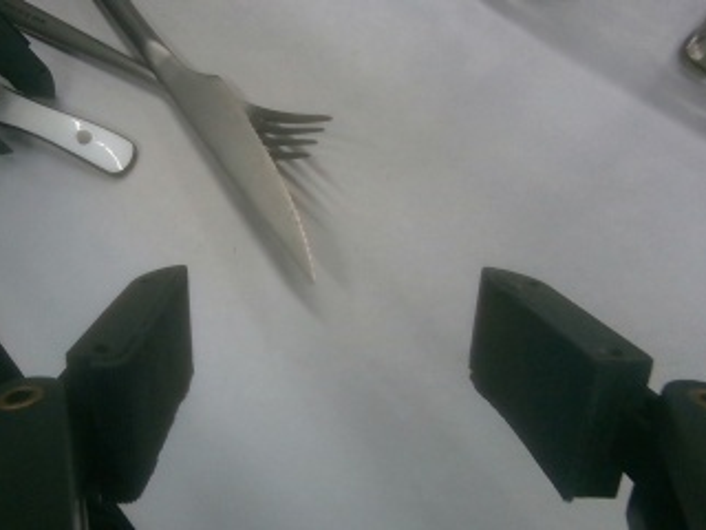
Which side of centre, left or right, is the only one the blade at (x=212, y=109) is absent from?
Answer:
right
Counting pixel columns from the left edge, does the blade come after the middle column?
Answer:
no
